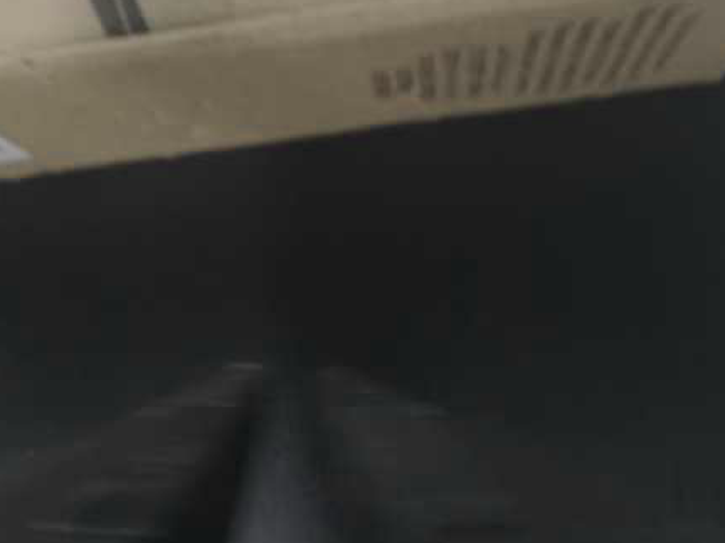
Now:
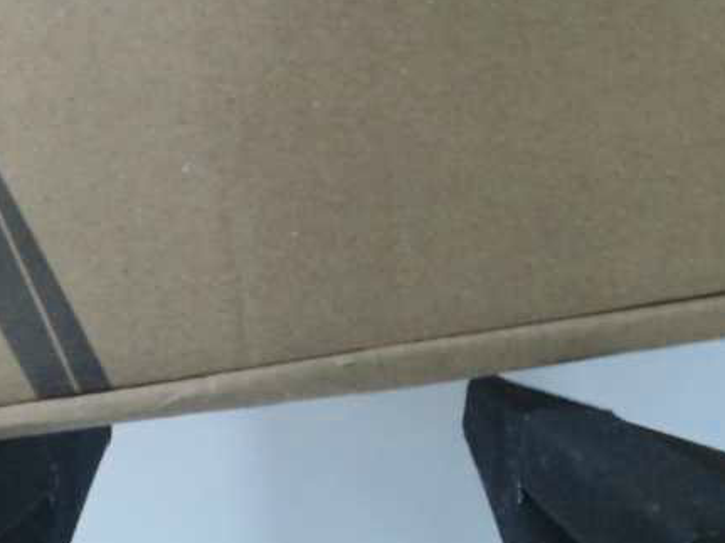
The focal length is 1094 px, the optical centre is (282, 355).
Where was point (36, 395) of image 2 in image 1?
moved
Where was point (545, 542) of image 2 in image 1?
on the gripper
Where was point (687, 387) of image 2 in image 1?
out of view
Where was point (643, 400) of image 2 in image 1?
out of view
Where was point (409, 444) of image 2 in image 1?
out of view
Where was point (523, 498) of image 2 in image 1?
on the gripper
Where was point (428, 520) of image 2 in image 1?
out of view
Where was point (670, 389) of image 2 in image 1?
out of view
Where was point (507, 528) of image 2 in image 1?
on the gripper
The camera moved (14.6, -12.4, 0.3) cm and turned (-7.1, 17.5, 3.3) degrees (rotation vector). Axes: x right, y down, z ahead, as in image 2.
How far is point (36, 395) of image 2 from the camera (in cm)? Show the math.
Match in image 1: it moved, so can't triangulate
Estimated depth ≈ 10.8 cm
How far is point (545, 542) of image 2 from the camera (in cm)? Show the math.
Match in image 1: it moves with the camera, so can't triangulate
Estimated depth ≈ 12.9 cm
